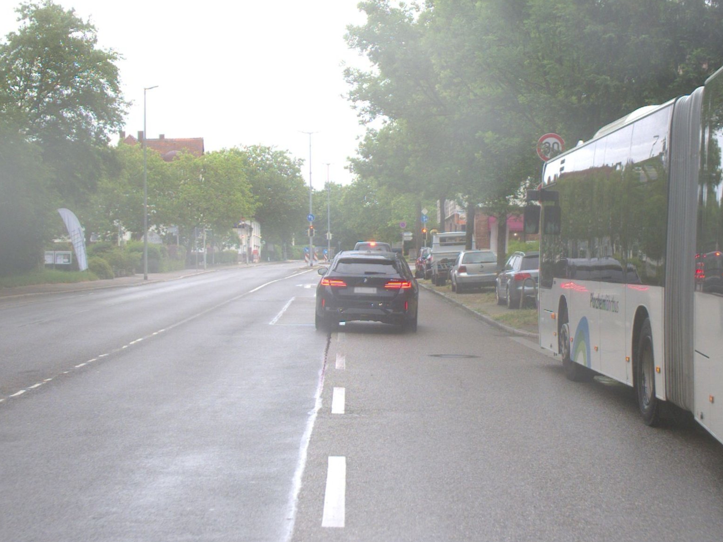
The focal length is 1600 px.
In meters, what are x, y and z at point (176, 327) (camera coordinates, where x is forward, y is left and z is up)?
(29.59, 3.41, -1.03)

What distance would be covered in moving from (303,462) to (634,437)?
127 inches

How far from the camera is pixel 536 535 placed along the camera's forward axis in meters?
8.17

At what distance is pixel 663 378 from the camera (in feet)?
45.9

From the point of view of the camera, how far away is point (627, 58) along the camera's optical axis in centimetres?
2871

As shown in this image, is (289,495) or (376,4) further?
(376,4)

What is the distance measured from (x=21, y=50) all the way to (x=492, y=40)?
40.6 metres

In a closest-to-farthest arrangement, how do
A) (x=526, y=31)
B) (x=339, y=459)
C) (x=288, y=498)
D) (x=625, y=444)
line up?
(x=288, y=498) < (x=339, y=459) < (x=625, y=444) < (x=526, y=31)

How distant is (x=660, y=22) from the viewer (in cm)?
2943

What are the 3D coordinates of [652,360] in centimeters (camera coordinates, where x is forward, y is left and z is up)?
(1427, -258, -79)

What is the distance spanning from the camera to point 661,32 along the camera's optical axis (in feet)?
97.1

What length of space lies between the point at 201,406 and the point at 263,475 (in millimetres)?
4687

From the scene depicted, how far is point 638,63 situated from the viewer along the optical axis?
29.1 m

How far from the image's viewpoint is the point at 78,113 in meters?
70.8

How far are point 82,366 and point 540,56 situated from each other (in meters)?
16.4

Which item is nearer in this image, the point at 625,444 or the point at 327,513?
the point at 327,513

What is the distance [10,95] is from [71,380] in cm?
4938

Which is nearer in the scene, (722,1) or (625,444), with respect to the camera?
(625,444)

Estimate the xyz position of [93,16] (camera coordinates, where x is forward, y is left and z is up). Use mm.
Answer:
(71354, 11969, 11290)

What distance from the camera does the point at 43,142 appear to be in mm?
64504

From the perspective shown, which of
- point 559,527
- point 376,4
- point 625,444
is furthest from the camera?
point 376,4

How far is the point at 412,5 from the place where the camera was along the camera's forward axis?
151 ft

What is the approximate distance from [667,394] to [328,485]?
442 cm
